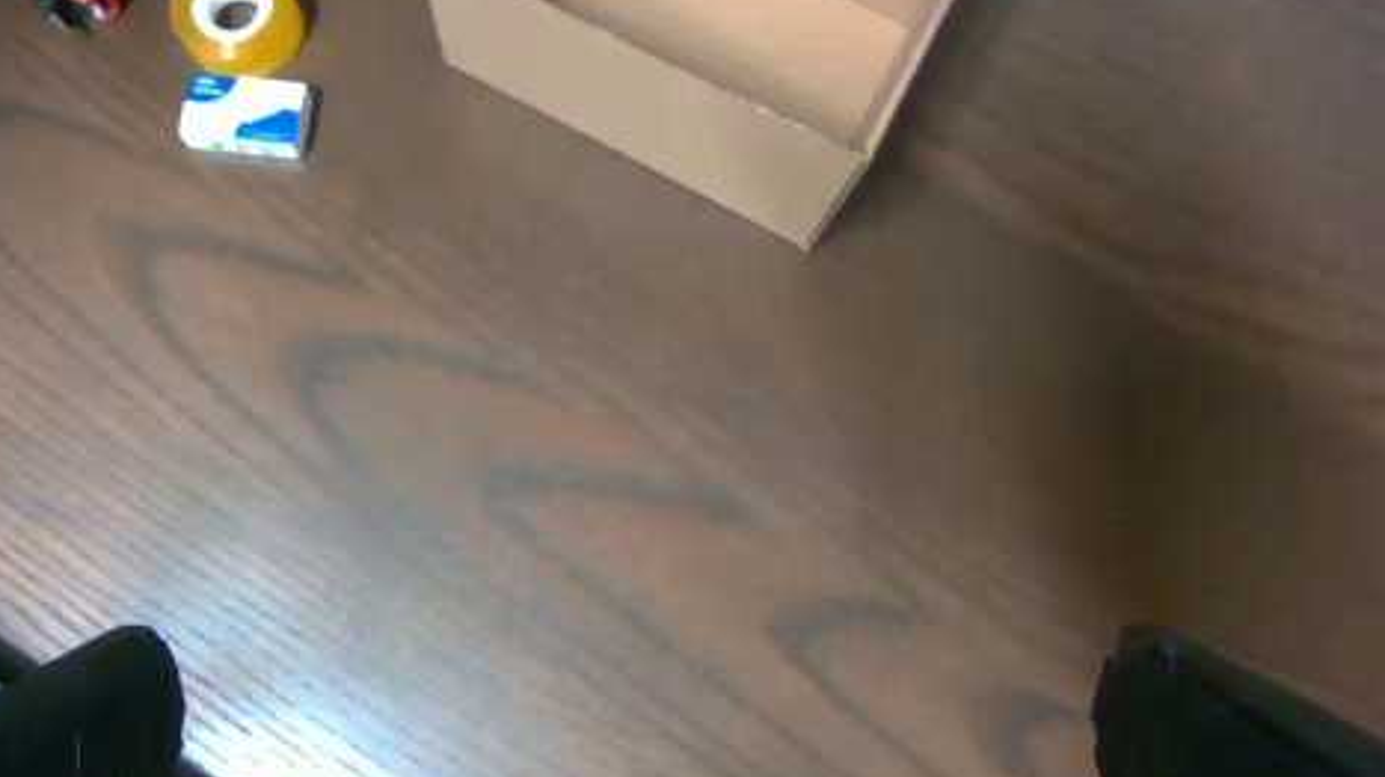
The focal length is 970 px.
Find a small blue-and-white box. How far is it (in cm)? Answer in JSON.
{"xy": [247, 117], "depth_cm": 42.7}
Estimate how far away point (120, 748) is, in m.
0.089
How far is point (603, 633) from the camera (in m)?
0.397
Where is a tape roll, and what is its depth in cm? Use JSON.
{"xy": [238, 25], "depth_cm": 44.8}
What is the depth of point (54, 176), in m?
0.432
